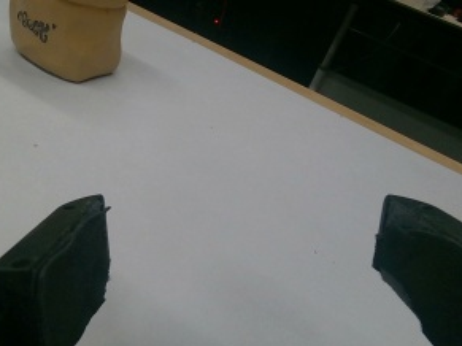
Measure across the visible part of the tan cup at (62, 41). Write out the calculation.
True size ≈ 8.1 cm
Opposite edges: (13, 41), (119, 41)
Size in the image = 119 - 13 = 106 px
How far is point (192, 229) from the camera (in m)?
0.19
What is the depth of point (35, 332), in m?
0.06
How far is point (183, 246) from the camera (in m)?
0.18
